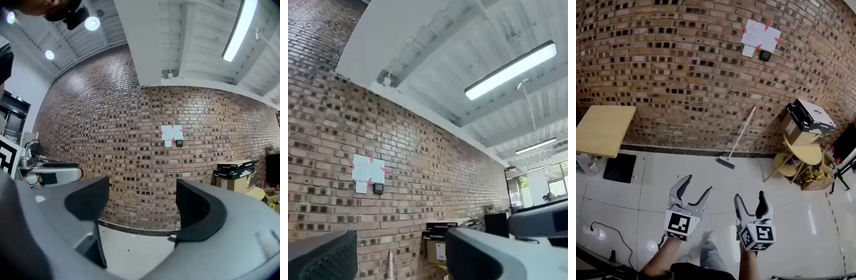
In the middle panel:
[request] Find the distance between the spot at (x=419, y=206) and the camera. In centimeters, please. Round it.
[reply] 132cm
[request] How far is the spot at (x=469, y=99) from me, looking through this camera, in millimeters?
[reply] 2449mm
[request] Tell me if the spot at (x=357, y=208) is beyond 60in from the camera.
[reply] No
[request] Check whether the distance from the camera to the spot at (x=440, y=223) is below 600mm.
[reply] No
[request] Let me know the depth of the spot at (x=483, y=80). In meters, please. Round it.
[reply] 1.59m
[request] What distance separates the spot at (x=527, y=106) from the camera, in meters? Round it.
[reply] 2.68m
